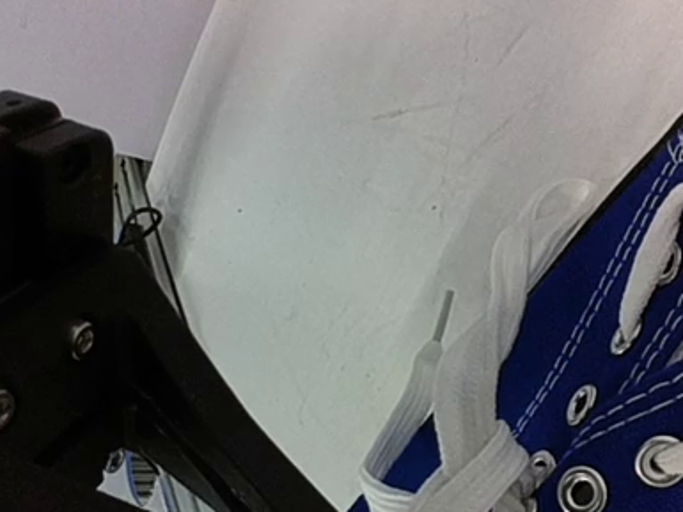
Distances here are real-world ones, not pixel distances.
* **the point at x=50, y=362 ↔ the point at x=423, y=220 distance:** 16.4 cm
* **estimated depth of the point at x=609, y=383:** 11.4 cm
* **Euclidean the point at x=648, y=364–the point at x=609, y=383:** 1.1 cm
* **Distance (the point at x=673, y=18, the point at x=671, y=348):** 11.0 cm
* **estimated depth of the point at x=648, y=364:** 10.5 cm
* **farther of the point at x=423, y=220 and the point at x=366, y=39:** the point at x=366, y=39
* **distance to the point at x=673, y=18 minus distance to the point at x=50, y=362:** 5.7 cm
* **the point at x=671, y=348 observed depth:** 10.1 cm
